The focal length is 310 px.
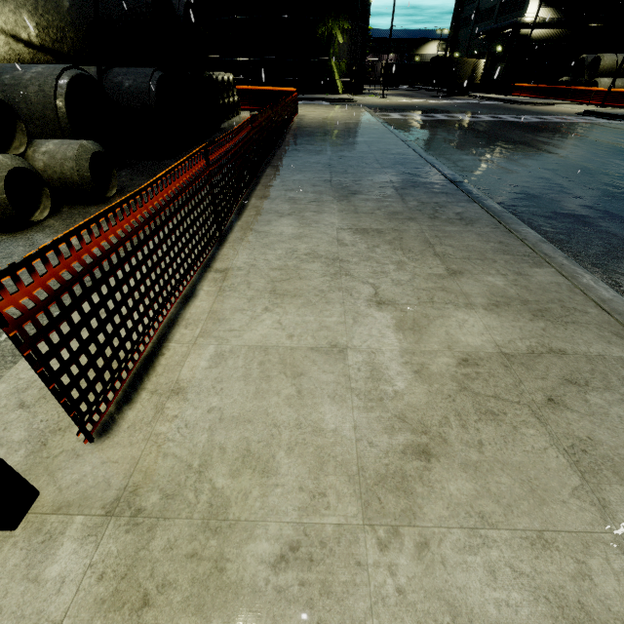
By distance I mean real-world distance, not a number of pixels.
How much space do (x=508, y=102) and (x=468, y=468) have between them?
3961 cm

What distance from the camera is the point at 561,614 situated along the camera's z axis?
129 centimetres

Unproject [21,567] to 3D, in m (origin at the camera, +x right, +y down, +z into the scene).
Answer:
(-1.29, 1.14, 1.39)

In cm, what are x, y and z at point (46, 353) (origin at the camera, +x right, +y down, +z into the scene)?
(-128, 20, 150)

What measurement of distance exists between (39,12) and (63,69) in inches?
139

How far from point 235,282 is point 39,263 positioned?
2.62 meters

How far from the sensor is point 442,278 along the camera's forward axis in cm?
343

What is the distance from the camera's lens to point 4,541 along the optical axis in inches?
57.7

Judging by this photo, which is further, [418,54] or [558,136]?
[418,54]

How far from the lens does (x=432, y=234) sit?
4.37 metres

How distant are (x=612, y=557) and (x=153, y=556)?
6.97 feet

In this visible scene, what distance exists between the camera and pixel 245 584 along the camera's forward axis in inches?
53.3

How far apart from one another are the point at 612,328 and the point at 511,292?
84 cm

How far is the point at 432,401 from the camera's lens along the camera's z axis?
84.0 inches

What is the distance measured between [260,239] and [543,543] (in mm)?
3825

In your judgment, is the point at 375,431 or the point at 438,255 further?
the point at 438,255

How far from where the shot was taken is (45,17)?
748cm

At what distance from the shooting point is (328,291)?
3.20 metres

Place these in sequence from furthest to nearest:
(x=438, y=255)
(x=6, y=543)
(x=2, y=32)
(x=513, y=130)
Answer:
(x=513, y=130), (x=2, y=32), (x=438, y=255), (x=6, y=543)

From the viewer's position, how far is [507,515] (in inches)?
62.4

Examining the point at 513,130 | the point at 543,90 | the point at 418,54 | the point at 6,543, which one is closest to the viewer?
the point at 6,543

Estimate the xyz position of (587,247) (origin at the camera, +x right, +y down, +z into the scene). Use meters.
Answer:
(4.18, -0.98, 4.73)
